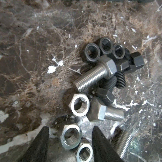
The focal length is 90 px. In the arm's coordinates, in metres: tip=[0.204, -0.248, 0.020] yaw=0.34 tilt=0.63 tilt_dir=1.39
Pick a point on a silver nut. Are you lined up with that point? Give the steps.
Silver nut: pixel (71, 136)
Where the gripper would land, going straight down: (69, 132)
Gap right in the picture: about 0.006 m
Gap up in the picture: about -0.009 m
Picture right, in the arm's axes = (cos(yaw), sin(yaw)) = (cos(0.34), sin(0.34)) = (0.943, 0.333)
Picture up, in the arm's axes = (-sin(yaw), cos(yaw)) = (-0.333, 0.943)
Move = gap right * picture right + gap up * picture up = 0.006 * (0.943, 0.333) + (-0.009) * (-0.333, 0.943) = (0.009, -0.006) m
New position = tip + move = (0.204, -0.248) + (0.009, -0.006) = (0.213, -0.254) m
Length of the move = sqrt(0.009^2 + (-0.006)^2) = 0.011 m
Lined up (within 0.02 m)? 0.011 < 0.02, so yes
